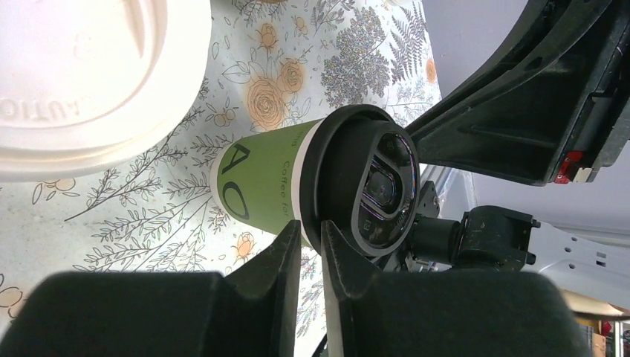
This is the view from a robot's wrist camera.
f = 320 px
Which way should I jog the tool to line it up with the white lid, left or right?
left
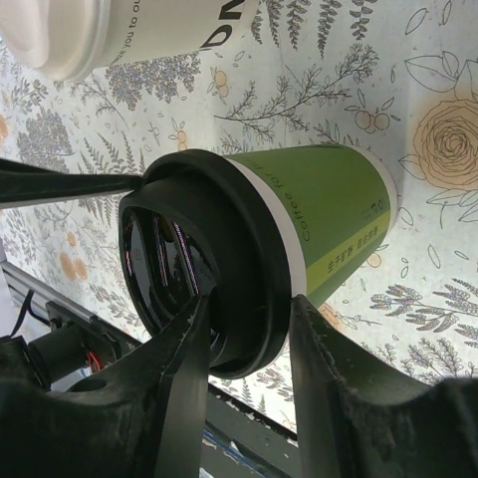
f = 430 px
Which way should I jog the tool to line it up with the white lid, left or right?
left
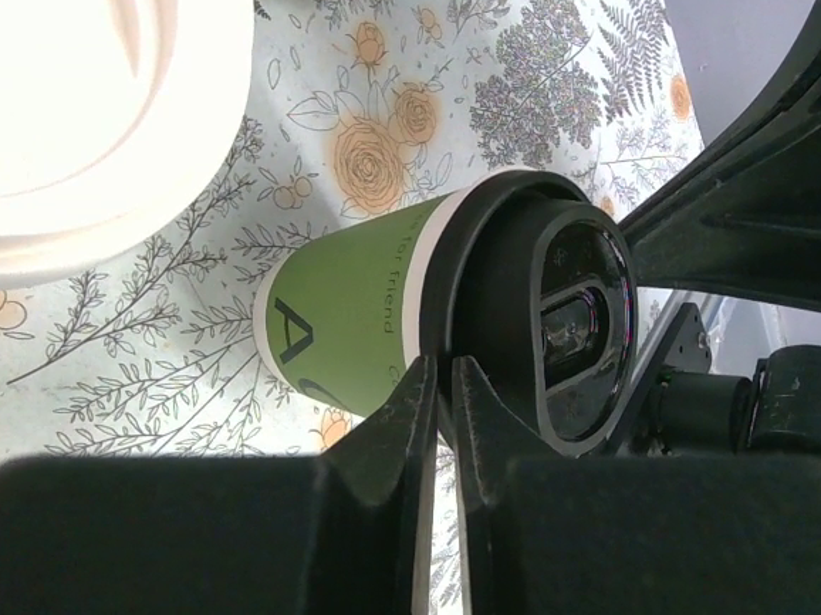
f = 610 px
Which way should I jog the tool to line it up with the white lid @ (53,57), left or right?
left
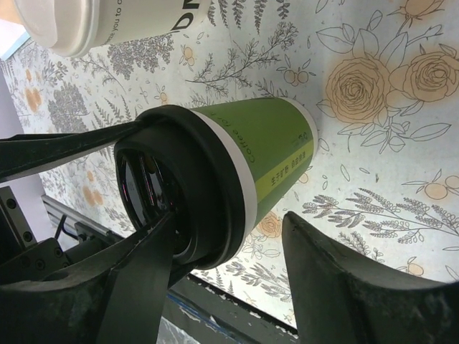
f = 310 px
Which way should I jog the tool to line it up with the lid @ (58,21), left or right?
left
